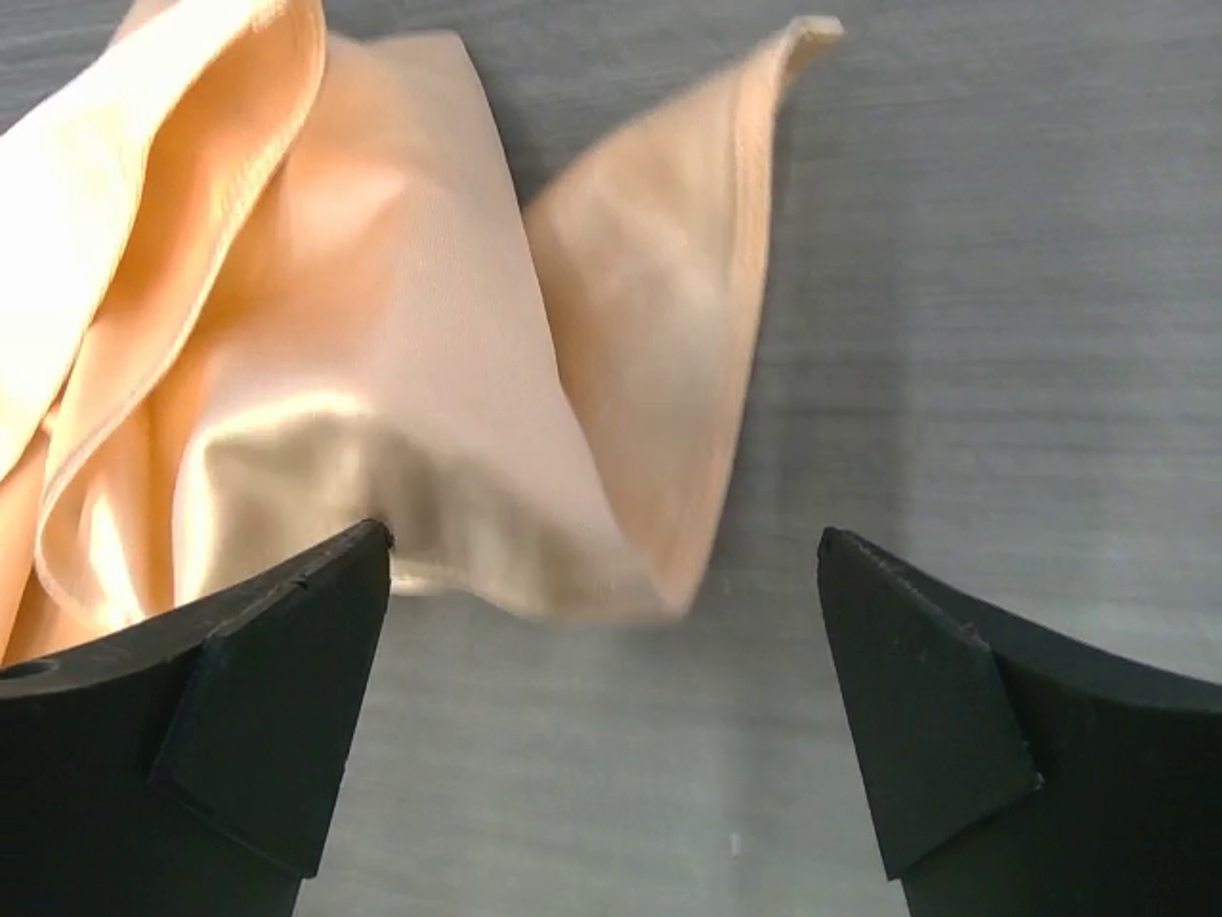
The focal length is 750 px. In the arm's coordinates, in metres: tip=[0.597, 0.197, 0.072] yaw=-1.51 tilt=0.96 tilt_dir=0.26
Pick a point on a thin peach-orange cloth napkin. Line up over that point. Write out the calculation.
Thin peach-orange cloth napkin: pixel (291, 319)
Where the gripper would land: (599, 547)
Error right in the image ≈ -0.061 m
Error up in the image ≈ 0.046 m
Image right, in the arm's axes = (cos(yaw), sin(yaw)) = (cos(-1.51), sin(-1.51)) = (0.061, -0.998)
Image up, in the arm's axes = (-sin(yaw), cos(yaw)) = (0.998, 0.061)
Move = error right * image right + error up * image up = -0.061 * (0.061, -0.998) + 0.046 * (0.998, 0.061) = (0.042, 0.064) m
Goal = tip + move = (0.597, 0.197) + (0.042, 0.064) = (0.639, 0.261) m
Length of the move = sqrt(0.042^2 + 0.064^2) = 0.077 m
Lined up already (within 0.02 m)? 0.077 >= 0.02, so no
